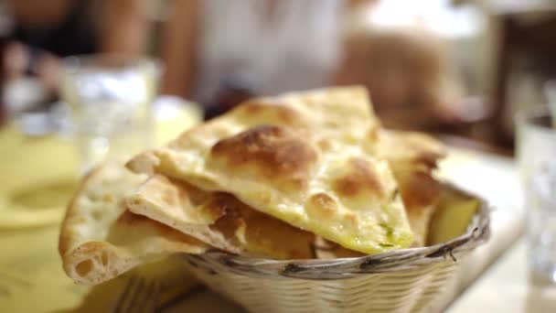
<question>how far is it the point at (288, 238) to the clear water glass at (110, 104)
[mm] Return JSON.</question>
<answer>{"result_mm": 292}</answer>
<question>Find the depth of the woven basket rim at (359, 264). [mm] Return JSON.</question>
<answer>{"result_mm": 442}</answer>
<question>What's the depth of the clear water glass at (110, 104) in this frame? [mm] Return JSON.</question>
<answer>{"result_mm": 713}</answer>
